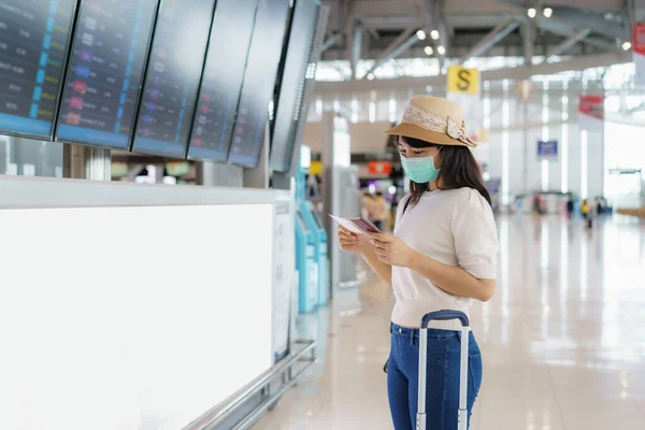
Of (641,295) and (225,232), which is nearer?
(225,232)

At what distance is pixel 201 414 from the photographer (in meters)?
3.55

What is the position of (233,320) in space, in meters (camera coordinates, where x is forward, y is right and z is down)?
(3.98, -0.48, 0.57)

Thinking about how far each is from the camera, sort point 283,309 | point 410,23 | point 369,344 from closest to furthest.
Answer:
point 283,309, point 369,344, point 410,23

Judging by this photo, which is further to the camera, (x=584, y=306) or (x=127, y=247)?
(x=584, y=306)

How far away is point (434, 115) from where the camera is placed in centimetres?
232

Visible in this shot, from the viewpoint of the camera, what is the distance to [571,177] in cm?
4284

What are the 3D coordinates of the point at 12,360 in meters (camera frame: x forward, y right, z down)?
(2.19, -0.92, 0.43)

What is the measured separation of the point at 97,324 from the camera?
2.62 metres

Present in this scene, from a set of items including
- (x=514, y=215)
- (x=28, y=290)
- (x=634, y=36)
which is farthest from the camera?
(x=514, y=215)

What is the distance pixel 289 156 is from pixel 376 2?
23.3 meters

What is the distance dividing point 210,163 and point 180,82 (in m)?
2.46

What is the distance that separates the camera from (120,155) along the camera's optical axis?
14141 mm

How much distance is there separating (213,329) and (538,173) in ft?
139

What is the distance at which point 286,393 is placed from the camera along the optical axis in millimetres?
5219

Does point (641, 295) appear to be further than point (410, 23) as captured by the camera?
No

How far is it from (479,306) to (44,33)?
7291 millimetres

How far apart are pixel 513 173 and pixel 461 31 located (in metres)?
8.89

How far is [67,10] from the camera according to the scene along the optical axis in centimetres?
270

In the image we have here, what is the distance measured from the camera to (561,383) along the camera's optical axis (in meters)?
5.47

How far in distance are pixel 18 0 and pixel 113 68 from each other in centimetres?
70

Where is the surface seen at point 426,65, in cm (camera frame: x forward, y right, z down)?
(4138, 584, -844)

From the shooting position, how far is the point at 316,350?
6.60m
